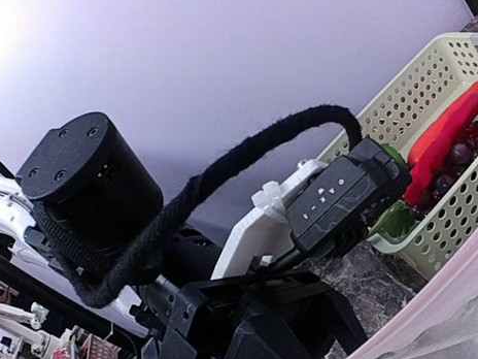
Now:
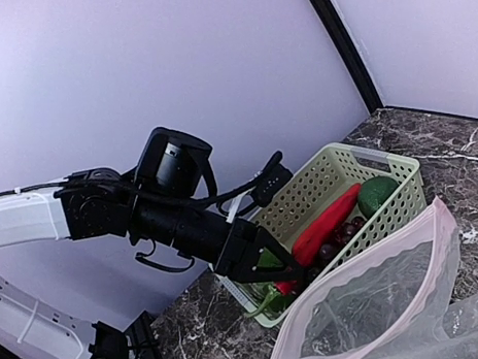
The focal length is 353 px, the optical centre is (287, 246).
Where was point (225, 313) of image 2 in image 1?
hidden
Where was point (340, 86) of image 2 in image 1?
out of view
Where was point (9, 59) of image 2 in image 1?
out of view
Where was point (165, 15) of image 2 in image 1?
out of view
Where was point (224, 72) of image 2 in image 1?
out of view
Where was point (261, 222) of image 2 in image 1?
[365, 128]
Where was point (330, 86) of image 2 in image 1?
out of view
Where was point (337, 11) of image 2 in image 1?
out of view
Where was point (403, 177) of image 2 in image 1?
out of view
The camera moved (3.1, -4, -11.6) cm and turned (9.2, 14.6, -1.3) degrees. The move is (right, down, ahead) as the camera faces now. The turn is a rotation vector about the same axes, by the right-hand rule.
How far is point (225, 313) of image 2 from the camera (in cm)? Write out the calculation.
Same point in image 1: hidden, so can't triangulate
Estimated depth ~ 57.9 cm
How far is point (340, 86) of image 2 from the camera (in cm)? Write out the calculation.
Same point in image 1: out of view, so can't triangulate
Estimated depth ~ 76.0 cm
